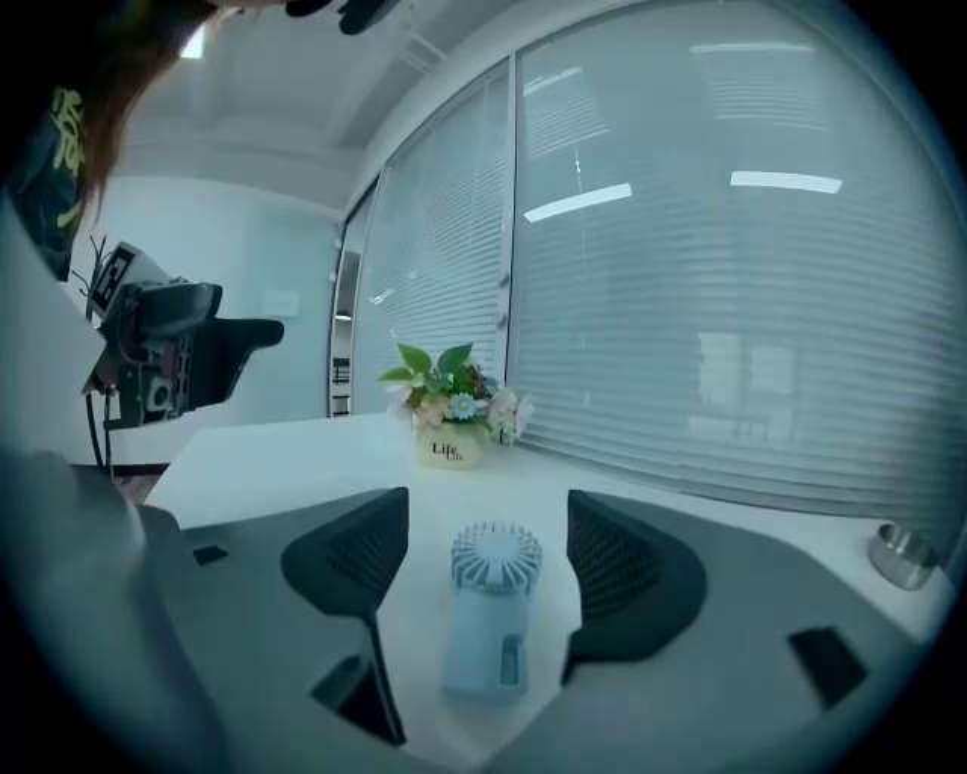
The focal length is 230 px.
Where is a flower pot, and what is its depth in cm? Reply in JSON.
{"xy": [451, 448], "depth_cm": 34.9}
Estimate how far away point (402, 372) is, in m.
0.293
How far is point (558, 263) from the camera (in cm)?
42.1
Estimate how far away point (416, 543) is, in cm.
18.9
